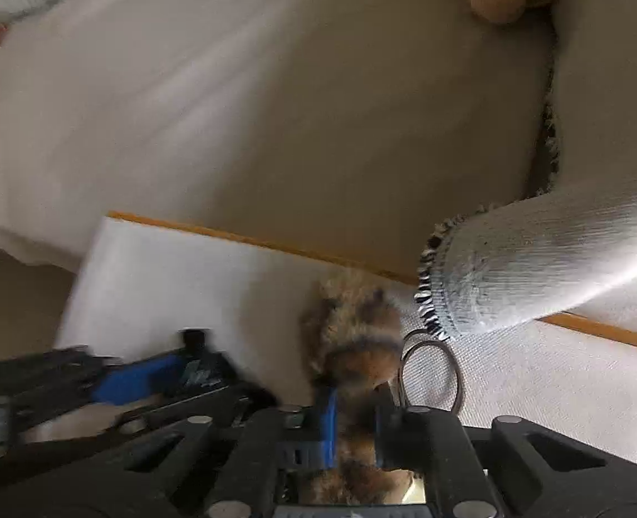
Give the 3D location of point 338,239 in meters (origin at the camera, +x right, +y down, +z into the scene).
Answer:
(0.014, -0.014, 0.285)

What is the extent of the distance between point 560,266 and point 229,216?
25.7 centimetres

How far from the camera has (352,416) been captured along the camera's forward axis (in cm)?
12.8

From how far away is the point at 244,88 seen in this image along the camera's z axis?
0.361 meters

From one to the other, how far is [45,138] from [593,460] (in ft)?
2.012

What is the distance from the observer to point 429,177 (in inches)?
11.13

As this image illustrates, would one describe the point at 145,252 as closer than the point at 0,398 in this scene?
No

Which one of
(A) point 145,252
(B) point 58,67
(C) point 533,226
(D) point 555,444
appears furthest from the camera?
(B) point 58,67

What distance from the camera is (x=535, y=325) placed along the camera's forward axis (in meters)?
0.159

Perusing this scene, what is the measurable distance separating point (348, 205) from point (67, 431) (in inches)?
9.45

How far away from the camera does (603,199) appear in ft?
0.290

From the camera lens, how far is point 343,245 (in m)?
0.283

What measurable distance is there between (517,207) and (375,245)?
6.36 inches

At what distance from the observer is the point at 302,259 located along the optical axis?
0.663 feet

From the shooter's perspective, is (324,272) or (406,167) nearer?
(324,272)

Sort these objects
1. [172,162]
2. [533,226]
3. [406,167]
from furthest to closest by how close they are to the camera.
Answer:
[172,162] > [406,167] > [533,226]

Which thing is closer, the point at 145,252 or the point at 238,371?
the point at 238,371

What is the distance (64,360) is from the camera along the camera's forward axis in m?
0.172

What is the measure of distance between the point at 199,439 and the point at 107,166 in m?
0.383

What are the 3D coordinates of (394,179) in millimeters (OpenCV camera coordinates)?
(53, -57, 289)

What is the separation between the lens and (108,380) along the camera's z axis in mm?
160

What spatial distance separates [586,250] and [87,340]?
253mm

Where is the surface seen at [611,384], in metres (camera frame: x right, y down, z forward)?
(0.125, 0.052, 0.141)
